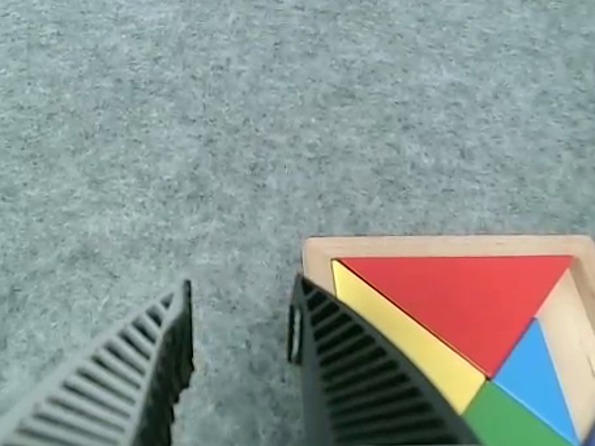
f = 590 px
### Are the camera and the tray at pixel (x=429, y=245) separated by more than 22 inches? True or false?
false

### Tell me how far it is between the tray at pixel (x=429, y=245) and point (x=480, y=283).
That's roughly 0.9 inches.

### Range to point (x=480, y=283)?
The depth is 9.2 inches.

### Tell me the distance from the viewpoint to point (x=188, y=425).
The depth is 7.9 inches.

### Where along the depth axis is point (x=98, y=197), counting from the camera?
Looks like 9.7 inches.

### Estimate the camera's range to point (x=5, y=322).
8.3 inches or so.

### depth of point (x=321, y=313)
It's 5.0 inches away.

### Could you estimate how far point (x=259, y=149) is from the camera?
It's 10.7 inches away.

